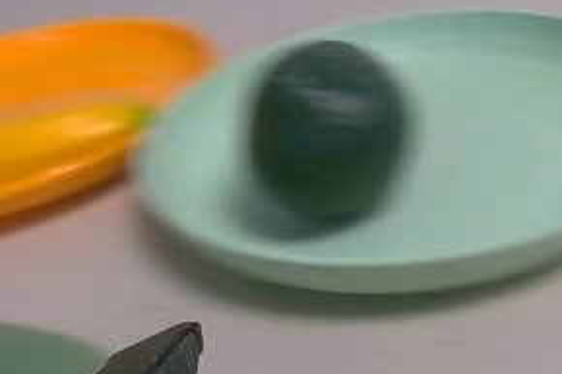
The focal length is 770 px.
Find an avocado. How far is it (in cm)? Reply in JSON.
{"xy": [326, 109], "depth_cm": 21.5}
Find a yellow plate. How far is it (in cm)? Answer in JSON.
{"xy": [86, 61], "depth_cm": 37.7}
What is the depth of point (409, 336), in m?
0.201
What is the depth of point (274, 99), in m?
0.216
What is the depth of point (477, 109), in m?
0.291
